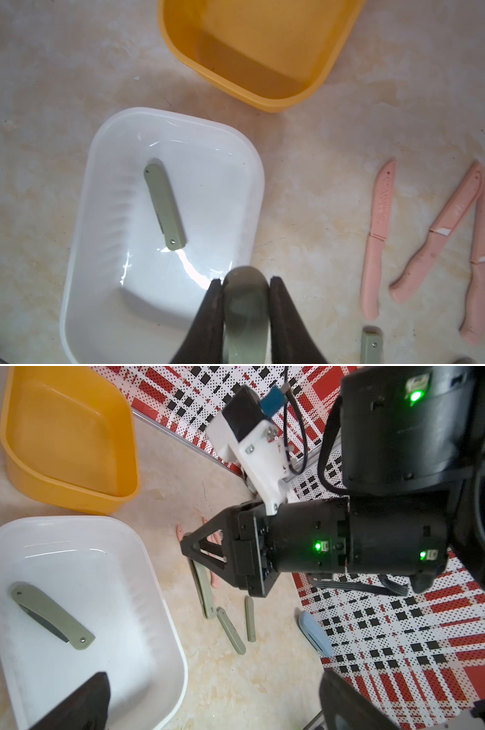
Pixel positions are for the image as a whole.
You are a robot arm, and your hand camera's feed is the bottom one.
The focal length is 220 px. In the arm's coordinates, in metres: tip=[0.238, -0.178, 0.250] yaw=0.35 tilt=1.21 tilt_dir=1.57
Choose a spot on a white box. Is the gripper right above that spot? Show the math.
White box: pixel (68, 519)
Spot straight below the gripper: (68, 705)
Gap right in the image ≈ -0.071 m
Gap up in the image ≈ 0.169 m
Image right, in the arm's axes = (cos(yaw), sin(yaw)) = (cos(0.35), sin(0.35)) = (0.939, 0.343)
Image up, in the arm's axes = (-sin(yaw), cos(yaw)) = (-0.343, 0.939)
Move = gap right · image right + gap up · image up = -0.071 · (0.939, 0.343) + 0.169 · (-0.343, 0.939) = (-0.125, 0.134) m
New position = tip + move = (0.238, -0.178) + (-0.125, 0.134) = (0.113, -0.044) m
Distance to move = √((-0.125)² + 0.134²) = 0.183 m
Lined up (within 0.02 m)? 0.183 ≥ 0.02, so no
